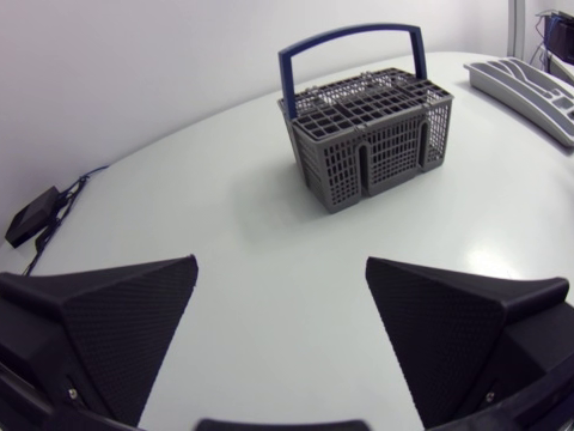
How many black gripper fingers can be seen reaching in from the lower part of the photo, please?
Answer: Two
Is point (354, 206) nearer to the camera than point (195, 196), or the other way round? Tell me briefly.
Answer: Point (354, 206).
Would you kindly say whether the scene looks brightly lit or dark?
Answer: Brightly lit
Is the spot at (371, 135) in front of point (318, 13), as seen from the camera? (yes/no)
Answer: Yes
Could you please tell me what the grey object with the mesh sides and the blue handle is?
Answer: A cutlery basket
